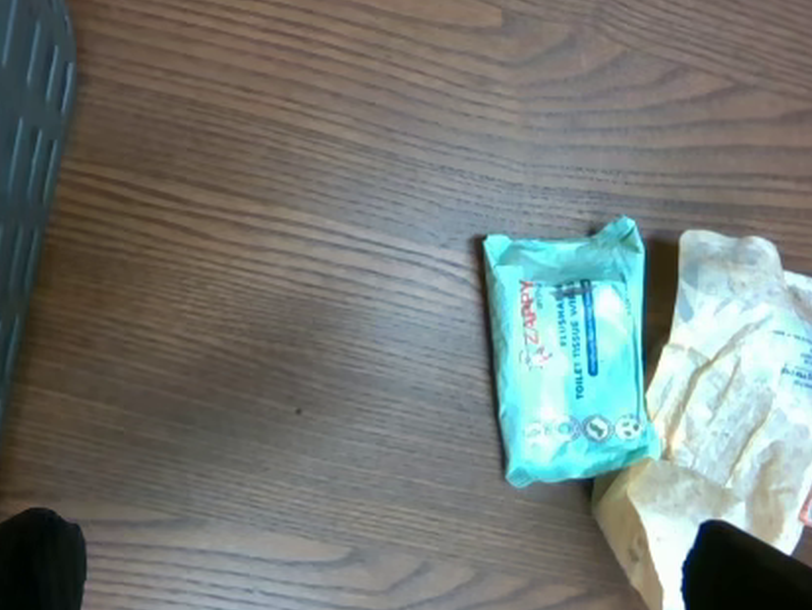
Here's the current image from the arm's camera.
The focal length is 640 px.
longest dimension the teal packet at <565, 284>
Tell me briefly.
119mm end to end.
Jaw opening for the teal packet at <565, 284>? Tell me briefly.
Close to 69mm.
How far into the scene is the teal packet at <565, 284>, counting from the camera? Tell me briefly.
Approximately 306mm.
